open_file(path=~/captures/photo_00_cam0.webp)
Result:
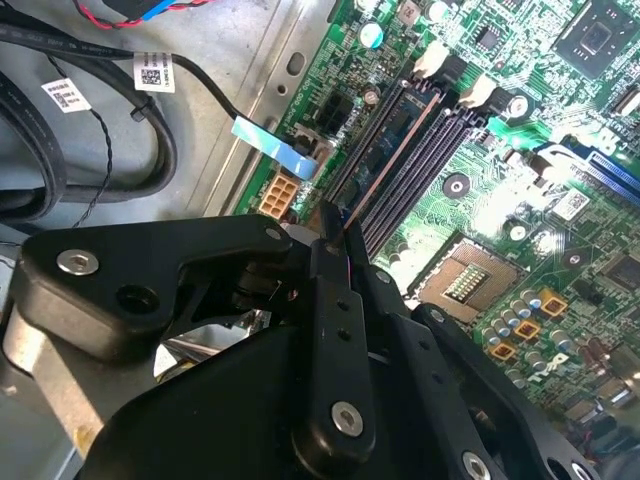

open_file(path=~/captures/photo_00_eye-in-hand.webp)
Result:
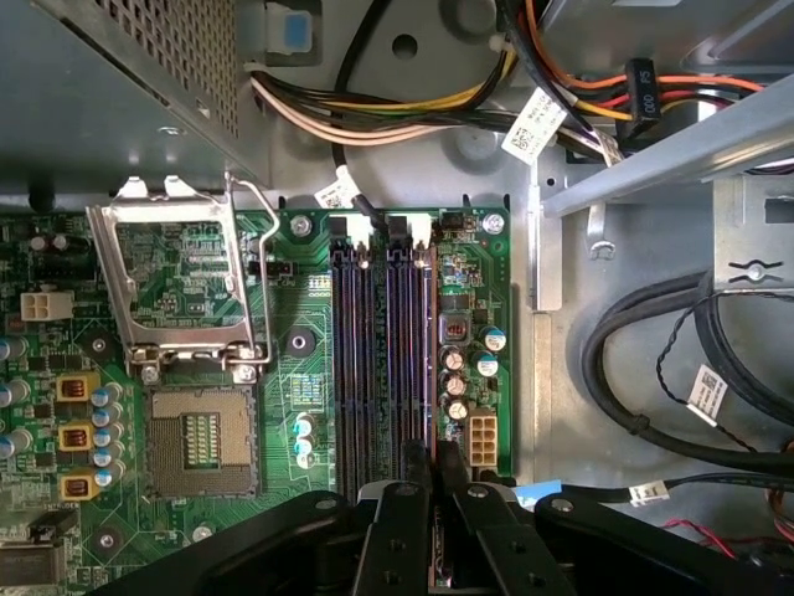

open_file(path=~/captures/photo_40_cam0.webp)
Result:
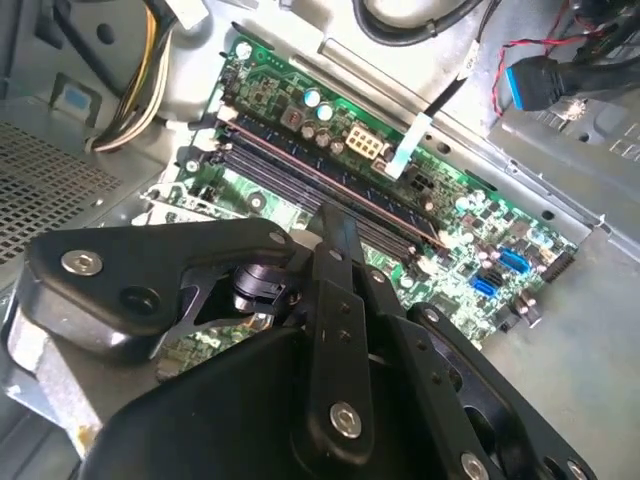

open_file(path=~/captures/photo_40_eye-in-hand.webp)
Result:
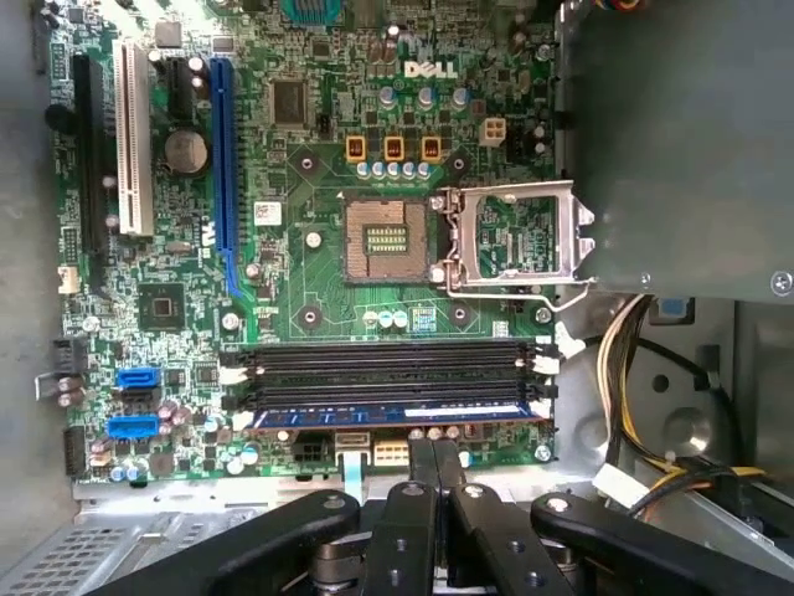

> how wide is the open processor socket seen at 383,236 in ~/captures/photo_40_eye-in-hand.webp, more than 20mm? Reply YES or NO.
YES
